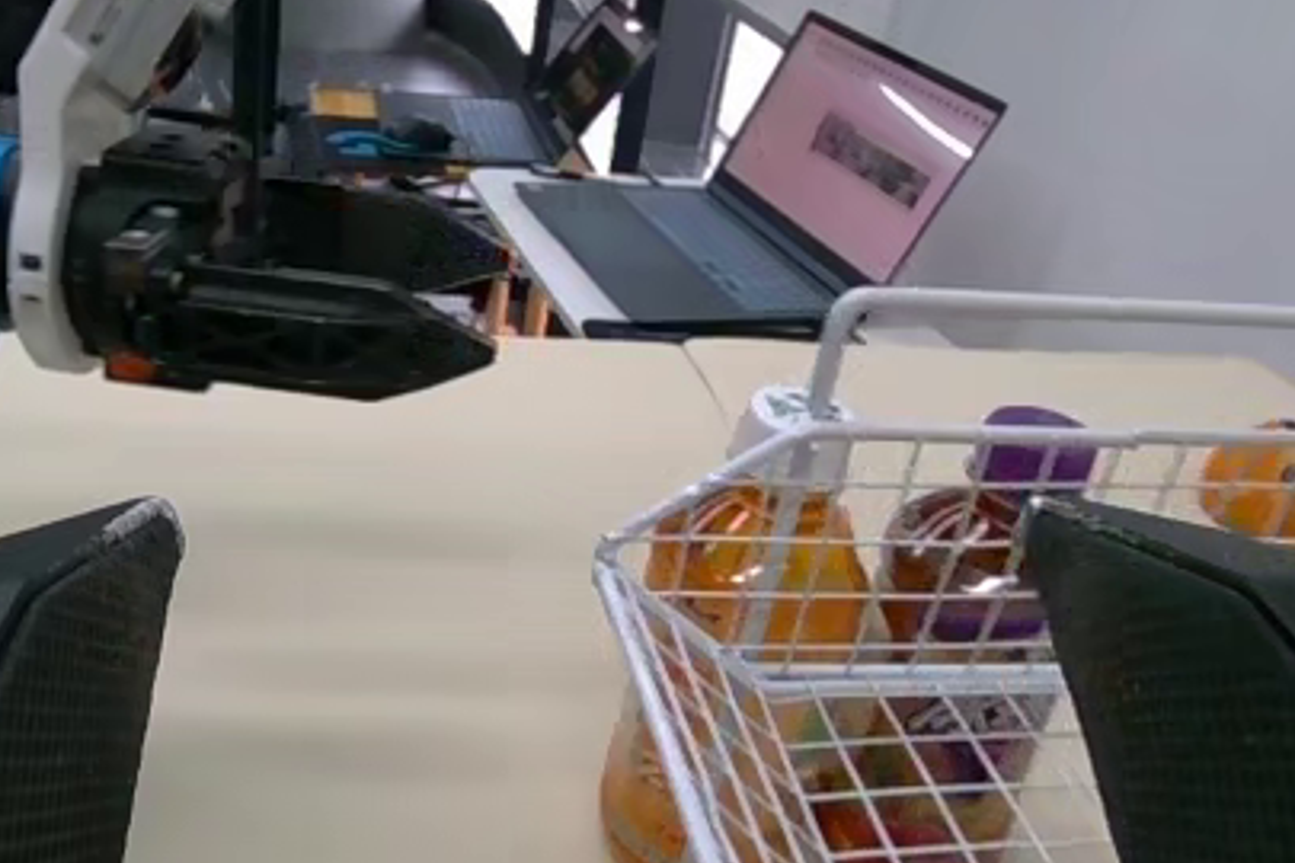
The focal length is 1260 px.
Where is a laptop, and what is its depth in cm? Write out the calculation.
Location: (861, 135)
Opposite edges: (604, 293), (962, 81)
Size in pixels = √((962 − 604)² + (293 − 81)²) = 416 px
True size ≈ 36.1 cm
Distance from the camera = focal length × true size / size in pixels = 1260 × 36.1 / 416 = 109.3 cm
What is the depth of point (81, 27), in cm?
27.9
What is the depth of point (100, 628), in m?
0.08
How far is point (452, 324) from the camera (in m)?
0.29
